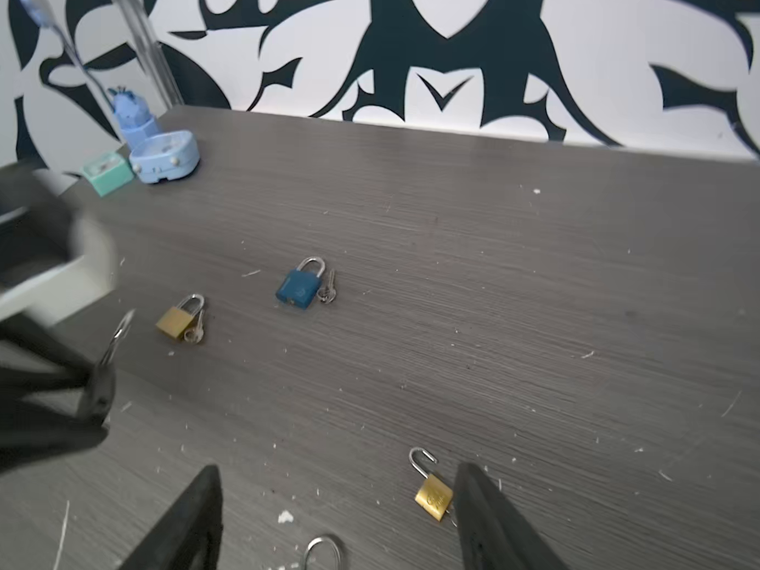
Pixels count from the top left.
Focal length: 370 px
If the blue padlock located at <296, 291> were moved slightly rightward in the frame, would it get farther from the small brass padlock located at <435, 492> in the image?
Options: no | yes
Answer: no
If a tracker's offset is estimated x minus true x (rightward positive), and it put the estimate on the small brass padlock located at <435, 492> when the truth was the blue padlock located at <296, 291>, is the offset negative or positive?
Options: negative | positive
Answer: positive
Would the blue padlock located at <296, 291> need a longer hook than the small brass padlock located at <435, 492> to pull it in to the camera?
Options: no | yes
Answer: yes
Suppose a cable pulls the small brass padlock located at <435, 492> and the blue padlock located at <296, 291> toward the lens at the same speed. Does the small brass padlock located at <435, 492> arrive first?
Options: no | yes
Answer: yes
